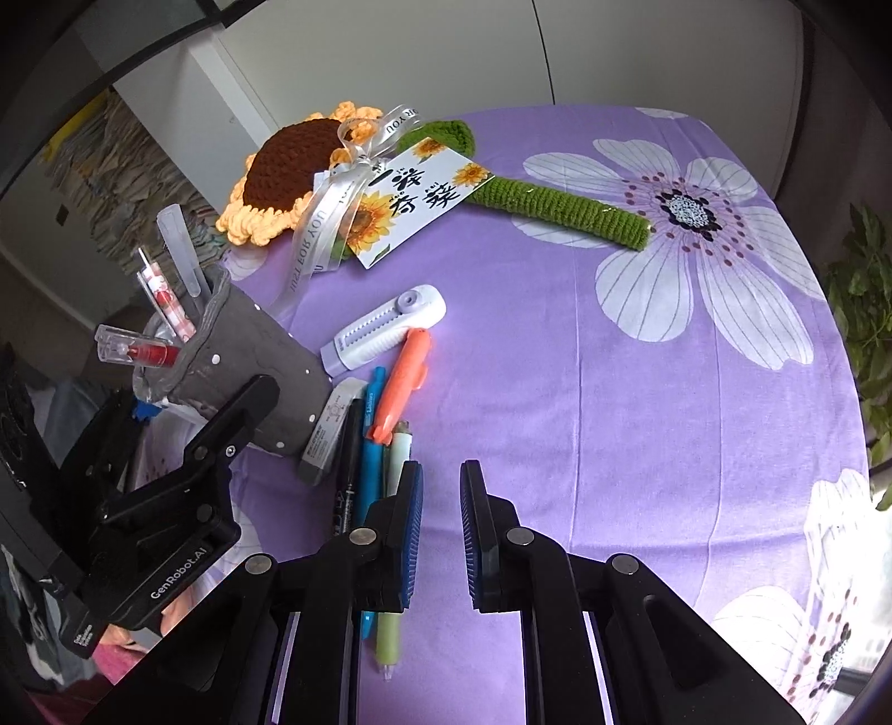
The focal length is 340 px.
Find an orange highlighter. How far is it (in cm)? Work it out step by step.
Location: (410, 371)
Endpoints: (378, 443), (427, 330)
Span in the image = sqrt((427 - 378)^2 + (443 - 330)^2) = 123 px
Physical span: about 6.6 cm
Distance from the camera = focal length * physical span / span in the image = 340 * 6.6 / 123 = 18.2 cm
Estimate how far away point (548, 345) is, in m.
0.173
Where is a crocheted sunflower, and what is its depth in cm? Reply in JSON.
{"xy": [267, 202], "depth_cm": 26.5}
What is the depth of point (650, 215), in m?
0.190
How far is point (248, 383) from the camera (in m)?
0.133
